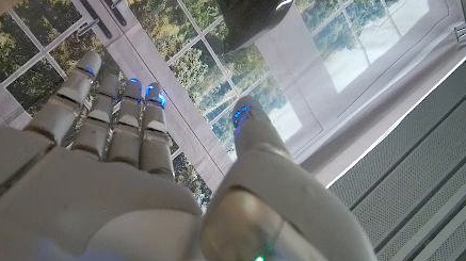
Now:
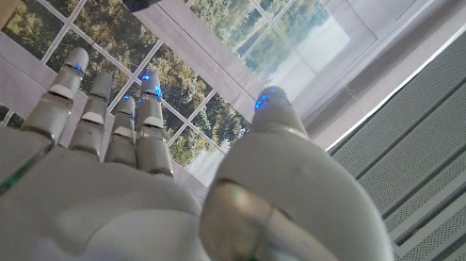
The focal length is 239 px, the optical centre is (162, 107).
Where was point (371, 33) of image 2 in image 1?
[318, 124]
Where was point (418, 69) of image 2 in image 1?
[353, 163]
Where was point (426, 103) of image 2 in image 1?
[354, 194]
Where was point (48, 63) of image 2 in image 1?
[9, 87]
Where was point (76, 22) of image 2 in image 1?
[52, 53]
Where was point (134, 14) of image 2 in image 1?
[115, 59]
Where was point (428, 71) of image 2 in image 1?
[354, 166]
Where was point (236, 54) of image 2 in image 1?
[205, 119]
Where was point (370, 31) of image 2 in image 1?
[317, 122]
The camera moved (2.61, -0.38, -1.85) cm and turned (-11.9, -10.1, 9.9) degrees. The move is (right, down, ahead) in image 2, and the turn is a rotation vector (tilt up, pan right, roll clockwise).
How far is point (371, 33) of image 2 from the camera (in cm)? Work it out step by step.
Same point in image 1: (318, 124)
Lens distortion: small, but non-square pixels can throw off triangulation
Depth by eye ≈ 64.0 cm
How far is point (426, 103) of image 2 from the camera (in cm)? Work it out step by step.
Same point in image 1: (354, 194)
Lens distortion: small, but non-square pixels can throw off triangulation
Depth by eye ≈ 120.6 cm
